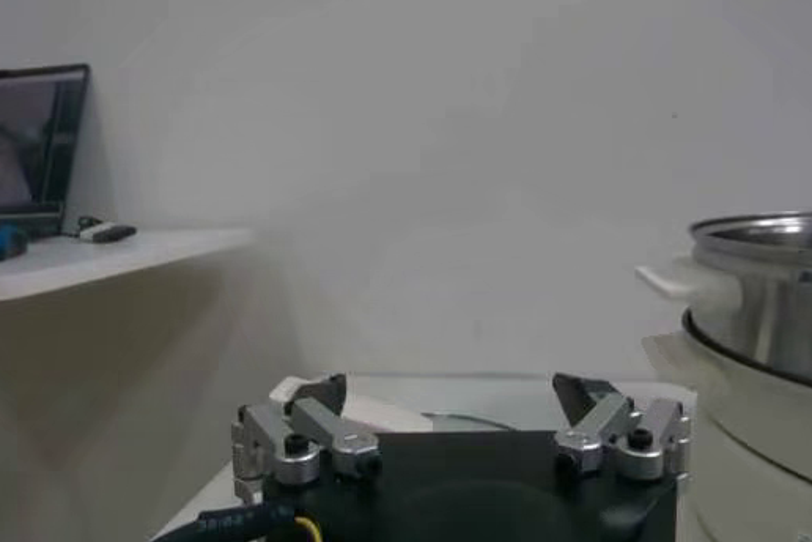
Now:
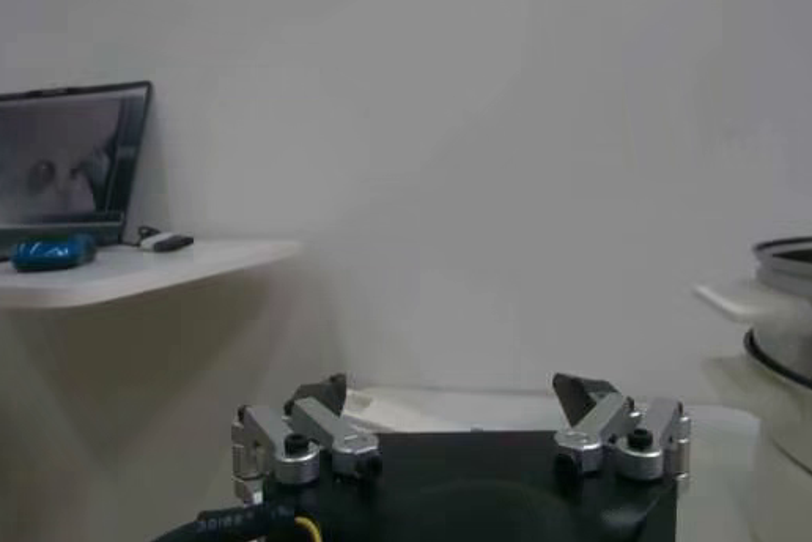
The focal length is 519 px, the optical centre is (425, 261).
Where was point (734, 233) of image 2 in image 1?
[680, 214]
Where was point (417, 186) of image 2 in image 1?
[370, 171]
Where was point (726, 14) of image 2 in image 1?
out of view
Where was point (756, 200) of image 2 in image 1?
[700, 182]
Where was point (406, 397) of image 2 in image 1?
[363, 384]
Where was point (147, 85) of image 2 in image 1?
[84, 69]
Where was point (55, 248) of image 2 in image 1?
out of view
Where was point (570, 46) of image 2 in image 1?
[519, 28]
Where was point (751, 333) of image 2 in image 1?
[689, 312]
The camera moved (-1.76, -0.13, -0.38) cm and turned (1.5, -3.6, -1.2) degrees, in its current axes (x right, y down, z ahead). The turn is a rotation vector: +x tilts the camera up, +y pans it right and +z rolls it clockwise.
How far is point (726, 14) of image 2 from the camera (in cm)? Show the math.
In image 1: out of view, so can't triangulate
Estimated depth: about 56.9 cm
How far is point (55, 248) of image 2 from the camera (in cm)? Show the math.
In image 1: out of view, so can't triangulate
Estimated depth: about 44.4 cm
